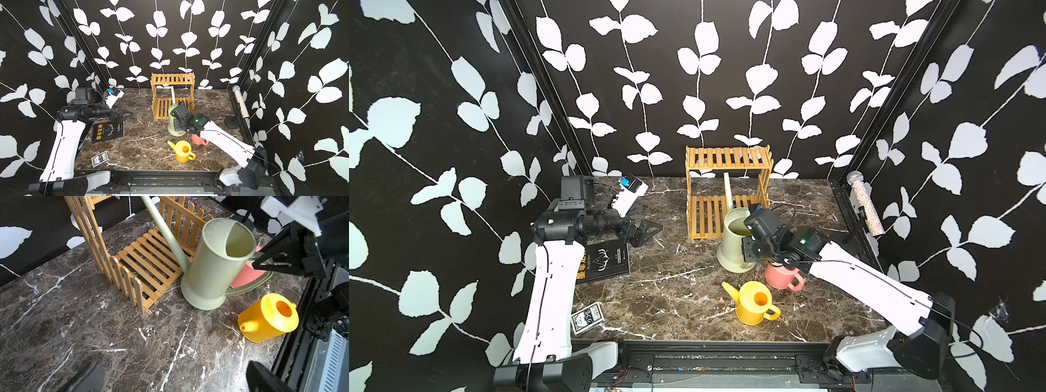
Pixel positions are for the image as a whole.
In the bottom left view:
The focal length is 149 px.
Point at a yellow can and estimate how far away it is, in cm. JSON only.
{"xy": [269, 319], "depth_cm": 35.1}
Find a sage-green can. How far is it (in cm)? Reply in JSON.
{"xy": [214, 270], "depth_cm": 31.9}
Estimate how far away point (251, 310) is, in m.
0.405
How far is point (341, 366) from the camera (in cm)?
43.6
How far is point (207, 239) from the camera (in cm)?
31.1
